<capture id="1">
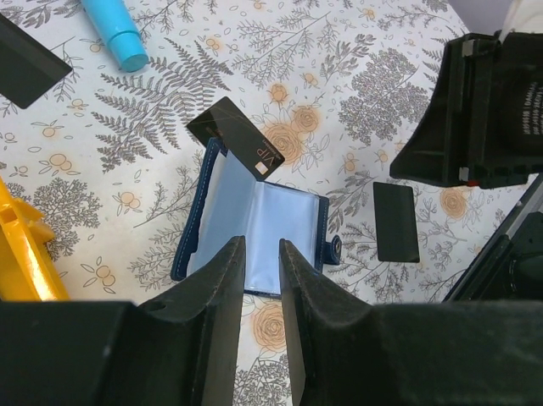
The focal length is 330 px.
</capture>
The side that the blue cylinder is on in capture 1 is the left.
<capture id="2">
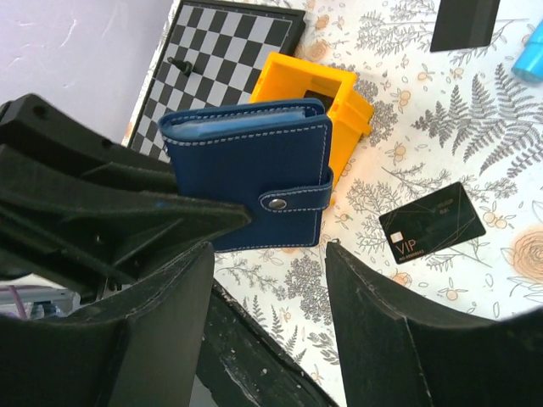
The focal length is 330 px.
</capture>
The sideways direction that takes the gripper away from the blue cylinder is left.
